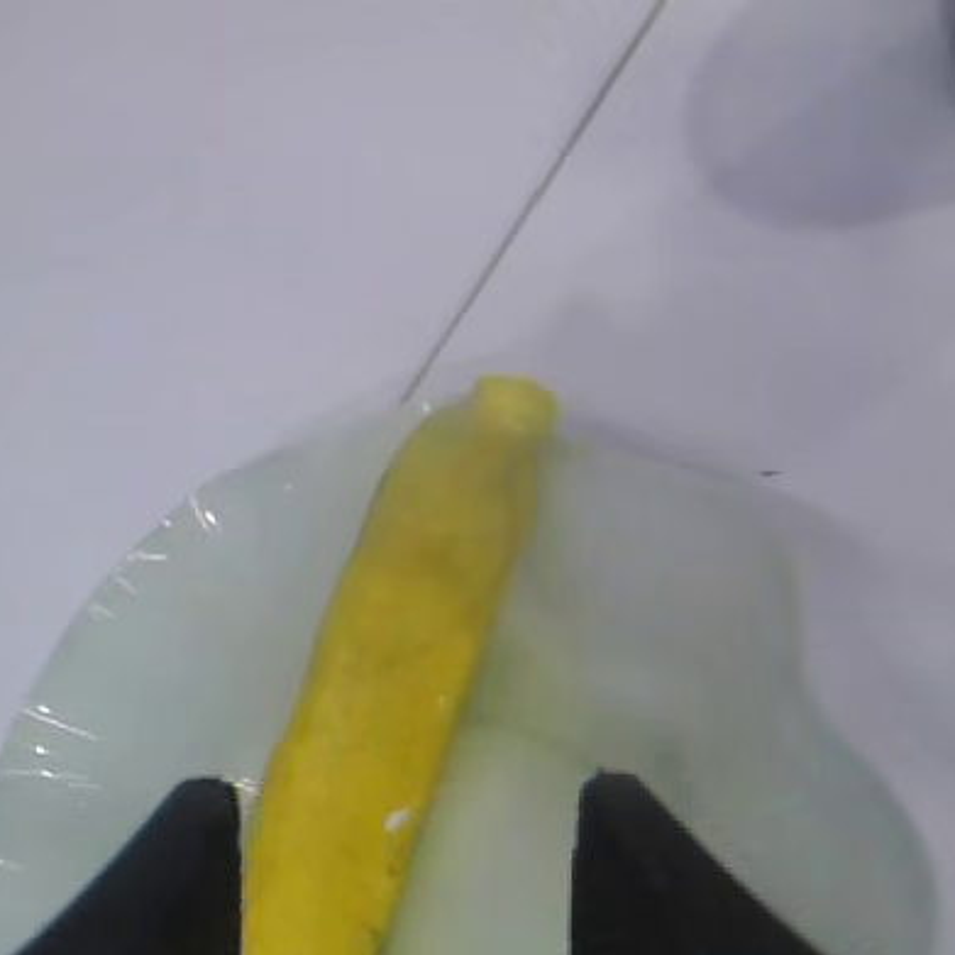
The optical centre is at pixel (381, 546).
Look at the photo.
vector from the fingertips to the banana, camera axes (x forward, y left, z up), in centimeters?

(14.6, -0.3, 1.6)

